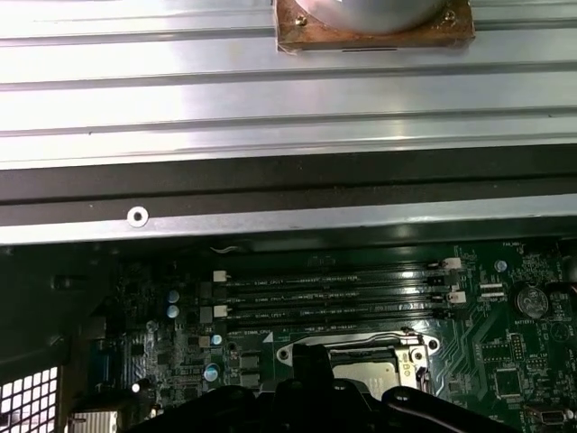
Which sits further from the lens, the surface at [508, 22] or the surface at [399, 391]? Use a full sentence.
Checking the surface at [399, 391] against the surface at [508, 22], the farther from the camera turns out to be the surface at [508, 22].
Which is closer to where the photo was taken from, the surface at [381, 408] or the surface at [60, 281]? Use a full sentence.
Between the surface at [381, 408] and the surface at [60, 281], the one closer to the camera is the surface at [381, 408].
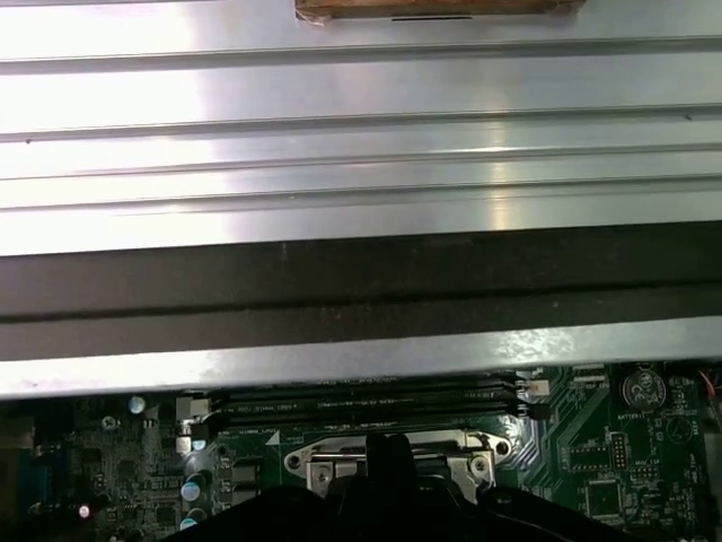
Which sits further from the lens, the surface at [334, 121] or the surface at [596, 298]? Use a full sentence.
Checking the surface at [596, 298] against the surface at [334, 121], the farther from the camera turns out to be the surface at [334, 121].
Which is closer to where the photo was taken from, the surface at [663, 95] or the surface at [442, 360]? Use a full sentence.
Between the surface at [663, 95] and the surface at [442, 360], the one closer to the camera is the surface at [442, 360].
